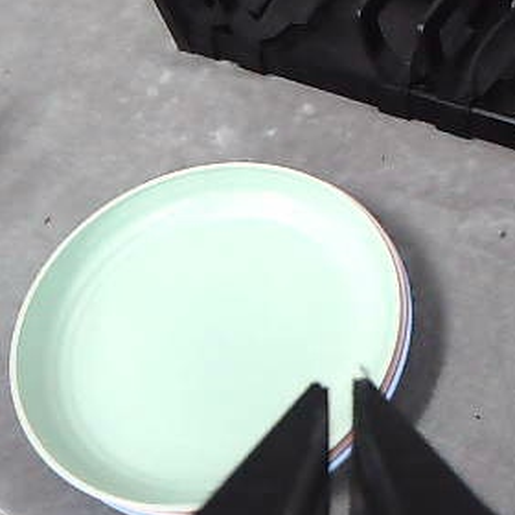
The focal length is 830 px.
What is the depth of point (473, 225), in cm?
46.8
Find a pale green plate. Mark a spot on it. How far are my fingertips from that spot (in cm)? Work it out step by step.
Where the fingertips would meet: pixel (343, 409), depth: about 12.3 cm
Pale green plate: pixel (221, 287), depth: about 47.3 cm
Forward = object depth - fingertip depth = 47.3 - 12.3 = 35.0 cm
Right of the fingertips: about -6.7 cm
Down from the fingertips: about 1.5 cm
Total distance = sqrt(forward^2 + right^2 + down^2) = sqrt(35.0^2 + (-6.7)^2 + 1.5^2) = 35.7 cm
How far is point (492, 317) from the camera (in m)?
0.43
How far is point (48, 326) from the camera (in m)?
0.46
